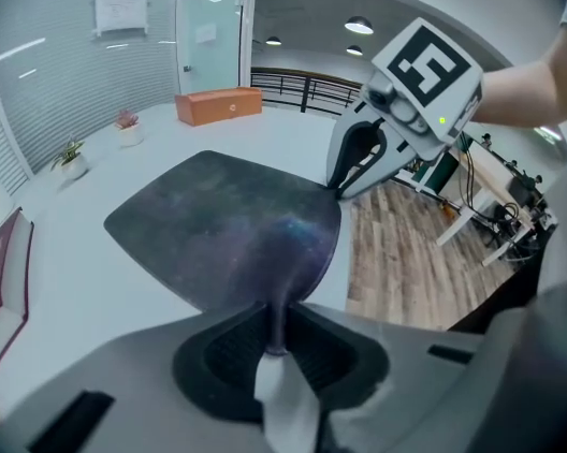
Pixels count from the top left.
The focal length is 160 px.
1. Give a pixel on an orange box, and its distance along the optical axis in millimeters. Not visible? Then just say 'N/A'.
(x=218, y=105), 367 mm
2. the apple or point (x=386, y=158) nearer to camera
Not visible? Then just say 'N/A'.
N/A
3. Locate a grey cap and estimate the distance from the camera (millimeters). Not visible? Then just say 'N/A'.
N/A
